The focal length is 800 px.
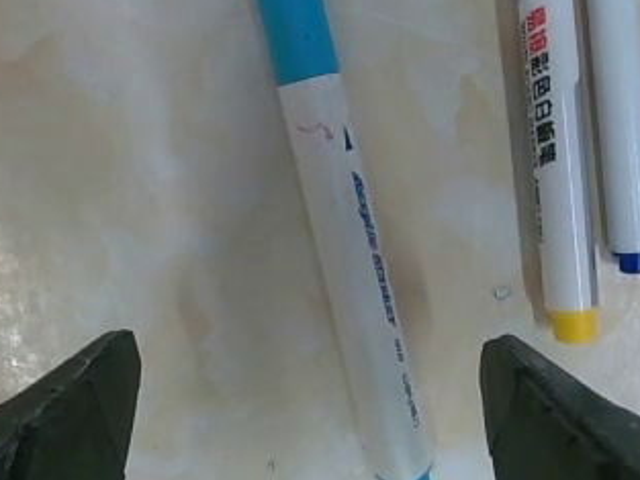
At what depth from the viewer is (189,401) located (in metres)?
0.176

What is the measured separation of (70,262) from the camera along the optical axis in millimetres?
170

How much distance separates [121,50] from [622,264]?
0.367 ft

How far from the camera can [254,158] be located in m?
0.167

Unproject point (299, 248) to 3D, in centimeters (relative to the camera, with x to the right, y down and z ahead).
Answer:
(-0.4, 0.2, 17.0)

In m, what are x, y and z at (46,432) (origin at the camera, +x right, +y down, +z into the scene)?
(-0.034, 0.024, 0.099)

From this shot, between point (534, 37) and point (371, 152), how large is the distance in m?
0.039

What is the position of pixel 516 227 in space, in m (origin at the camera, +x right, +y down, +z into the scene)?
(0.041, -0.003, 0.170)

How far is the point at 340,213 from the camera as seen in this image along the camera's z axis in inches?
6.26

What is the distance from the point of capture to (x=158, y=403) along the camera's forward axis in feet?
0.579

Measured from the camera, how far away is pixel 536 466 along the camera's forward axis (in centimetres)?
11.3

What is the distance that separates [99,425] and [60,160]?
0.066 m

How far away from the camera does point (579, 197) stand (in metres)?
0.159

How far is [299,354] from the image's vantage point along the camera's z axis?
0.175 meters

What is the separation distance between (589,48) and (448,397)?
7.9 centimetres

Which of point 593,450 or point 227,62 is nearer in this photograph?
point 593,450

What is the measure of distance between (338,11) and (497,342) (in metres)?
0.073

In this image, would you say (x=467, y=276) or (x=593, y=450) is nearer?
(x=593, y=450)

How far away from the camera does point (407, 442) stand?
0.168 metres

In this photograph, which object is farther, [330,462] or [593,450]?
[330,462]
